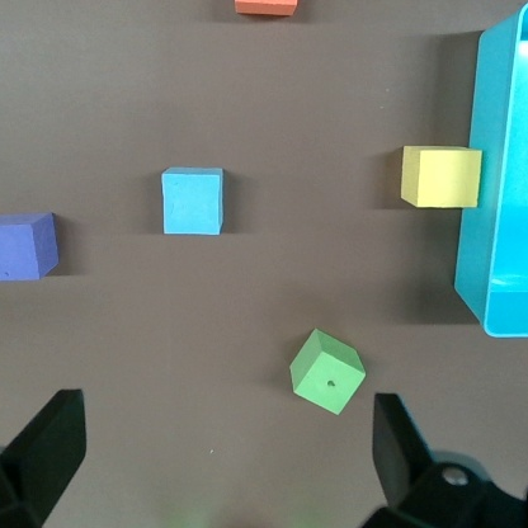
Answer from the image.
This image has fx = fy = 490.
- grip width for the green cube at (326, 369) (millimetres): 79
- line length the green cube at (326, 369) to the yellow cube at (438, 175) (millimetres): 243
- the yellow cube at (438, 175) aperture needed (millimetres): 78
